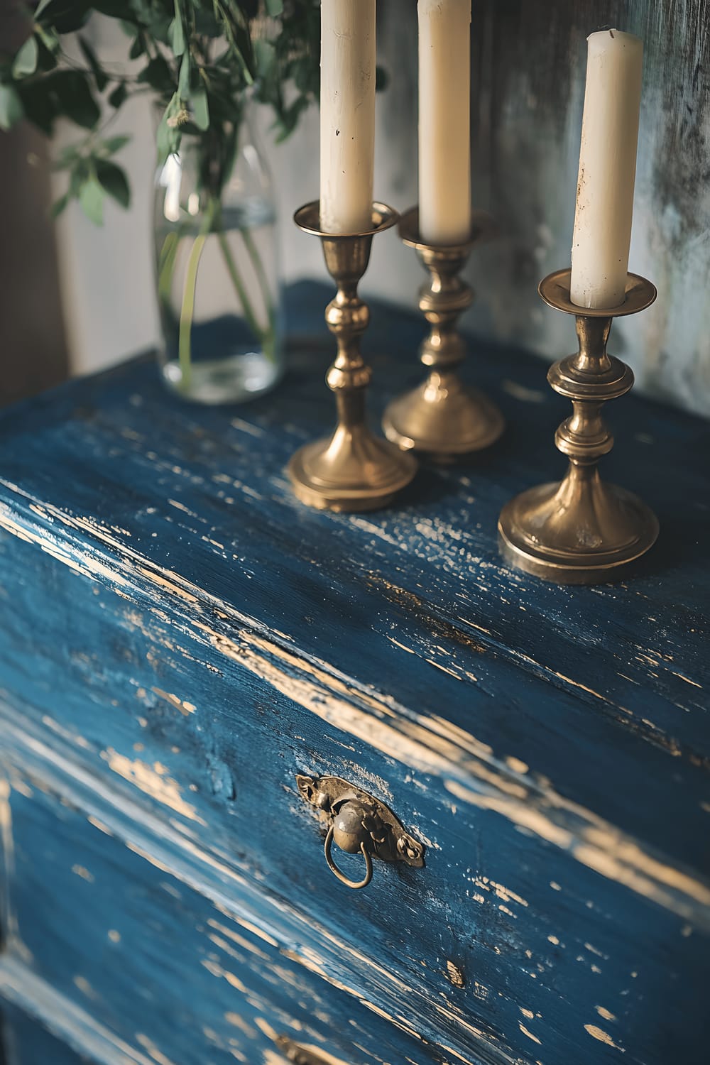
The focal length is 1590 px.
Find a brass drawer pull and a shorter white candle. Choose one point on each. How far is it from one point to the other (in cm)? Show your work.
Brass drawer pull: at (358, 826), depth ≈ 70.8 cm
Shorter white candle: at (607, 170), depth ≈ 66.8 cm
Gap across the image ≈ 30.1 cm
Depth gap = 70.8 - 66.8 = 4.0 cm
Total distance = sqrt(gap across the image^2 + depth gap^2) = sqrt(30.1^2 + 4.0^2) = 30.4 cm
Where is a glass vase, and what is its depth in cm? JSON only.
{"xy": [219, 268], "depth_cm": 90.5}
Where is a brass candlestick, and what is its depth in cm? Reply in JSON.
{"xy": [581, 500], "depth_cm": 74.8}
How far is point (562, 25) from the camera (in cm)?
83.5
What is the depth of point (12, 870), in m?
0.98
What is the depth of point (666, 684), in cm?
69.2
